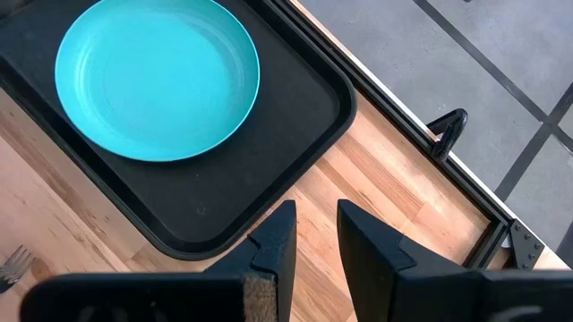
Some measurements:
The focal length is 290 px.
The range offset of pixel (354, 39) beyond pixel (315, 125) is 1075 mm.
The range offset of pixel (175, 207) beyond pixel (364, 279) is 301 mm.
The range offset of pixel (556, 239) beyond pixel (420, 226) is 1025 mm.
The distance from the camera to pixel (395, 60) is 1533 mm.
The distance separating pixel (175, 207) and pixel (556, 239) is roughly 1876 mm.
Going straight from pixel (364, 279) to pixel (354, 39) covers 1615 mm.
